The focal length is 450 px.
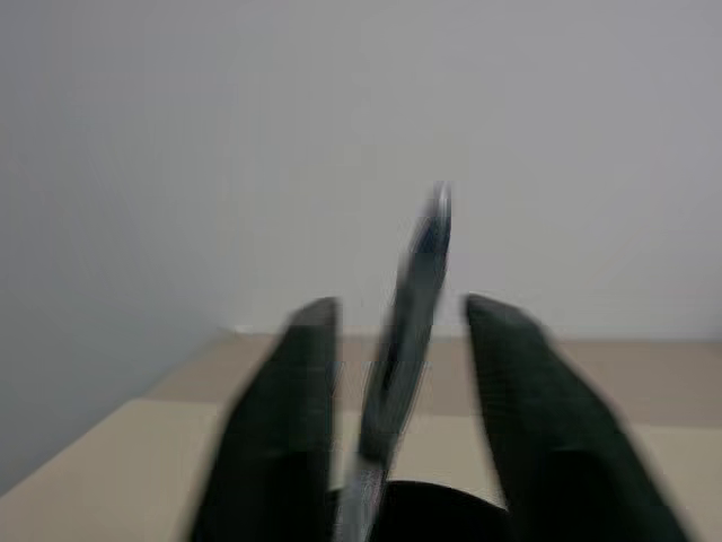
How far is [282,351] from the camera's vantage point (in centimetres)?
7.5

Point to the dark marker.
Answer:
(408,306)

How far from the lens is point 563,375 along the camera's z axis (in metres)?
0.070

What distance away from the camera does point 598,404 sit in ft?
0.224

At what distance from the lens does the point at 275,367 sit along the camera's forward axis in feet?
0.236

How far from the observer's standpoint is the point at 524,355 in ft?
0.241

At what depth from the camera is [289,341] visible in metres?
0.077
